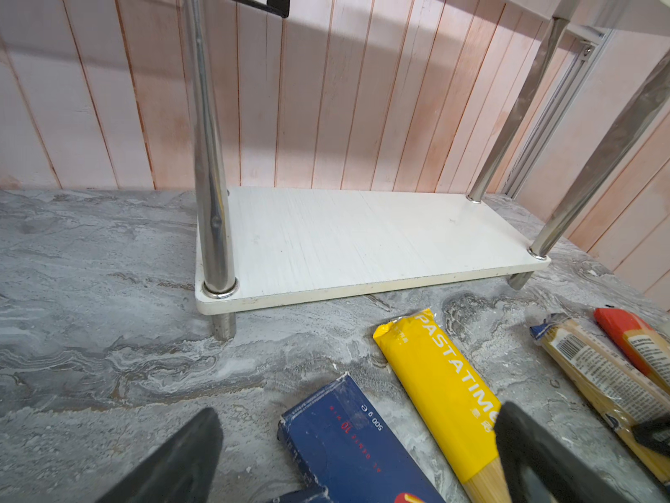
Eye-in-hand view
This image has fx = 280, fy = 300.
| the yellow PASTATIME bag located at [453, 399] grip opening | 3 inches |
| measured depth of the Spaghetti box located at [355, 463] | 8 inches |
